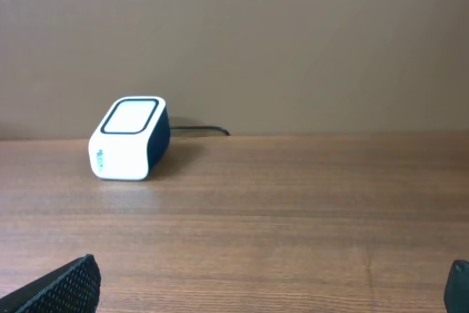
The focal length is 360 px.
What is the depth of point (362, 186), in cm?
47.8
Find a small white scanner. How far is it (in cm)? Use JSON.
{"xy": [128, 143], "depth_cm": 50.0}
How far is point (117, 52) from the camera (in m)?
0.601
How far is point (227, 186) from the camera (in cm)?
49.3
